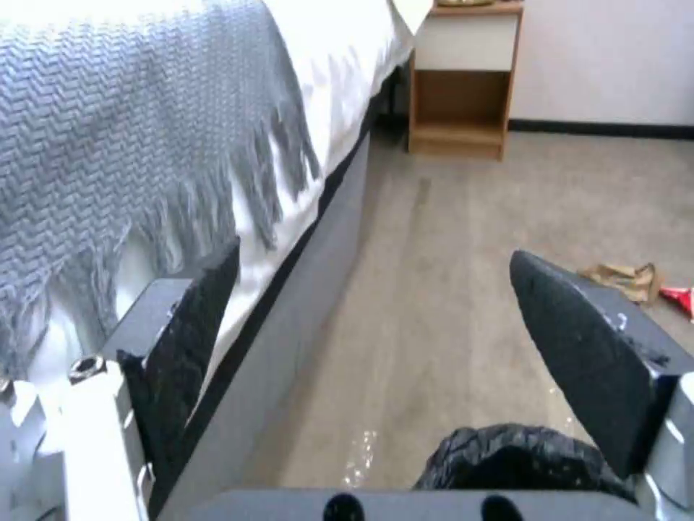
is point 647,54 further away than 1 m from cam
yes
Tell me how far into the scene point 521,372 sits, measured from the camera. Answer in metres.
0.732
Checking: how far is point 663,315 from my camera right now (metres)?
0.816
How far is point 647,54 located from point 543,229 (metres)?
0.910
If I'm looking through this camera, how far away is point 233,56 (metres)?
0.377
